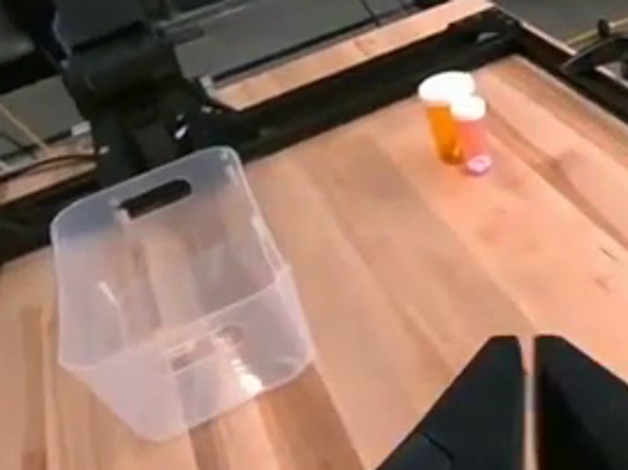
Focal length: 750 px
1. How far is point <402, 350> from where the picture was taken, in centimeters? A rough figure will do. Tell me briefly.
The depth of point <402, 350> is 49 cm.
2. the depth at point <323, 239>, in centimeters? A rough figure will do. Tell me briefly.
The camera sees point <323, 239> at a depth of 61 cm.
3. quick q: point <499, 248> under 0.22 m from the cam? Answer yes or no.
No
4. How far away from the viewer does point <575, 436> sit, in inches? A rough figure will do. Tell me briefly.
The depth of point <575, 436> is 3 in.
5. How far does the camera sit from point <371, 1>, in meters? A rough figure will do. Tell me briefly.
The distance between the lens and point <371, 1> is 3.35 m.
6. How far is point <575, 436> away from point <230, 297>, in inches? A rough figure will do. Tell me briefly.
The estimated distance from point <230, 297> to point <575, 436> is 20 in.
